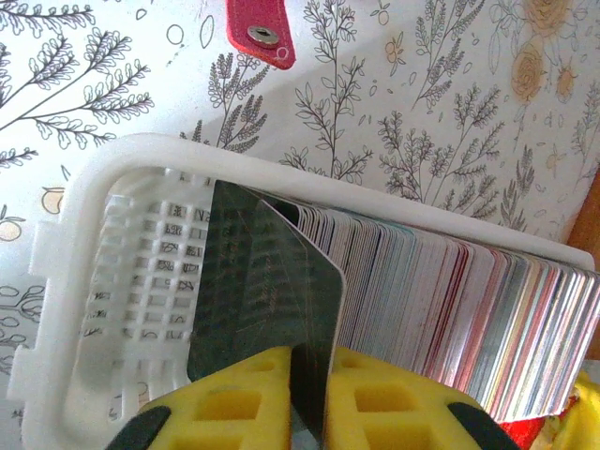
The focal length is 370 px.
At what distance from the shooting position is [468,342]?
0.15 meters

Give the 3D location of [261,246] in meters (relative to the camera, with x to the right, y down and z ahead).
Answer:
(-0.012, 0.006, 0.105)

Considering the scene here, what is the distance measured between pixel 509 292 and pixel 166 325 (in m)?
0.14

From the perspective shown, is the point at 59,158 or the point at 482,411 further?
the point at 59,158

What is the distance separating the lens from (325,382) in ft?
0.24

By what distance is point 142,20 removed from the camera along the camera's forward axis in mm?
121

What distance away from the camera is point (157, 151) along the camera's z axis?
95mm

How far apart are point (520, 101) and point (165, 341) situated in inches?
8.99

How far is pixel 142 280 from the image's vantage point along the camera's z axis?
0.464 feet

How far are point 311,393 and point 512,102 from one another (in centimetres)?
20.6

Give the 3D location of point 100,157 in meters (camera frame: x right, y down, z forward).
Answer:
(-0.050, -0.017, 0.090)

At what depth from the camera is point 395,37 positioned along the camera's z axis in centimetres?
16.5

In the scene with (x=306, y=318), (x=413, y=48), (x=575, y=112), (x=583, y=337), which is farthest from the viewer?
(x=575, y=112)

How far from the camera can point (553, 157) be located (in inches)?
9.41

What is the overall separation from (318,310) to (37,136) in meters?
0.11

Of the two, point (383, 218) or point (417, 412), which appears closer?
point (417, 412)

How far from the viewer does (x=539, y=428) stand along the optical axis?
0.24 meters
